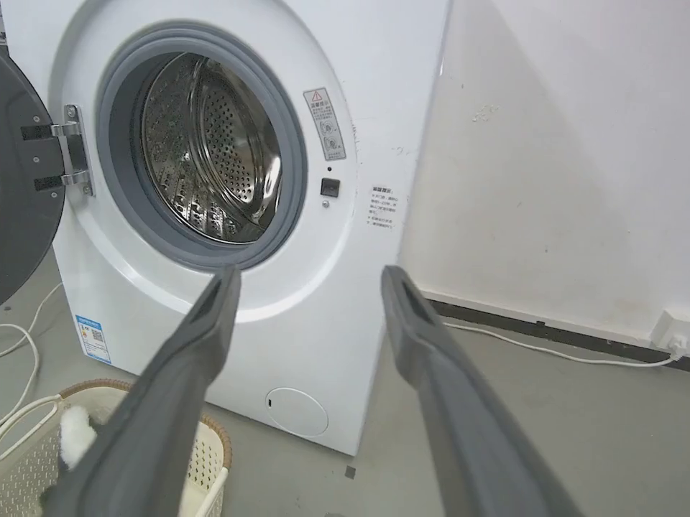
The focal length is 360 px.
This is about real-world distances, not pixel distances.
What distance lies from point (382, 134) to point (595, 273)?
792 mm

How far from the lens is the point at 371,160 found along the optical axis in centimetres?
38.5

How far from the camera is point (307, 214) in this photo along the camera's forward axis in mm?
450

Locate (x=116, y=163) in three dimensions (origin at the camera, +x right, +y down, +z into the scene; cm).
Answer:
(-34.9, -14.7, 50.1)

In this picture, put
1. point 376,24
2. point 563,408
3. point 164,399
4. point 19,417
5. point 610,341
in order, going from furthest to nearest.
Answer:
point 610,341 > point 563,408 > point 19,417 > point 376,24 > point 164,399

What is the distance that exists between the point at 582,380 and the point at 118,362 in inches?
41.12

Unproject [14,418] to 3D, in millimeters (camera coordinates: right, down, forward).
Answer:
(-436, 215, 407)

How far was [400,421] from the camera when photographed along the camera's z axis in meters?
0.721

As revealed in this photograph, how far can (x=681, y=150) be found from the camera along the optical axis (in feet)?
2.510

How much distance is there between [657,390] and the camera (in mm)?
884

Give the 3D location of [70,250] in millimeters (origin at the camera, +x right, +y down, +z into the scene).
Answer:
(-486, -13, 567)

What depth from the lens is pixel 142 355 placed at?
0.632 m

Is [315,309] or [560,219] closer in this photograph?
[315,309]

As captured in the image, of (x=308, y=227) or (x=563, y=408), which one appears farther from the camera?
(x=563, y=408)

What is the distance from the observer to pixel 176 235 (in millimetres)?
560

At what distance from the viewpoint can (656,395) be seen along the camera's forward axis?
867 millimetres

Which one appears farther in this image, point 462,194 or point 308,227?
point 462,194

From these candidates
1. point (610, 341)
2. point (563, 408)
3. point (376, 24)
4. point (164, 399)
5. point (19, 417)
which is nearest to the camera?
point (164, 399)

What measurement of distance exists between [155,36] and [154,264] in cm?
33.3

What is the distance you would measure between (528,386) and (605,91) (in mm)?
643

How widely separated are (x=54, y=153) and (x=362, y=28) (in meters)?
0.459

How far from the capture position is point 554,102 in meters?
0.772

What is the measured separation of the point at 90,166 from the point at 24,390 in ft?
1.609
